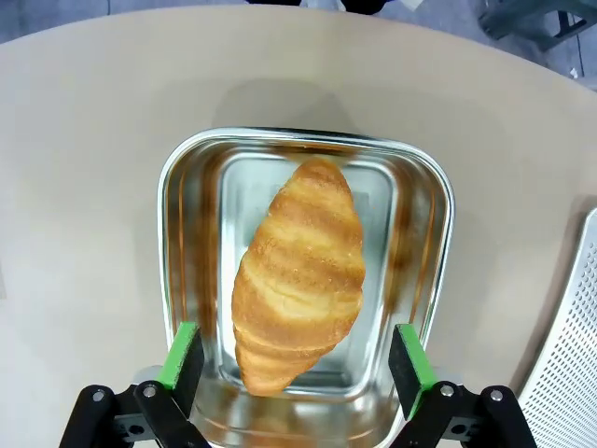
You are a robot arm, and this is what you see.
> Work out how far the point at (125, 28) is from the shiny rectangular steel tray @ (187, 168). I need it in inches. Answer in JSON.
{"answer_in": 4.5}
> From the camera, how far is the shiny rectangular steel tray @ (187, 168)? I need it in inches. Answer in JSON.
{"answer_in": 5.8}
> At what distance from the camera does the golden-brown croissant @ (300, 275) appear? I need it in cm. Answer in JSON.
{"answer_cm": 15.5}
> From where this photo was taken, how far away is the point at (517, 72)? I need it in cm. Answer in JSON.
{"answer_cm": 16.2}
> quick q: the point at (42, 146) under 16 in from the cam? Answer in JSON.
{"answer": true}
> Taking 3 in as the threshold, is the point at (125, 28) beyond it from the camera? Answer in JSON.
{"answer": true}
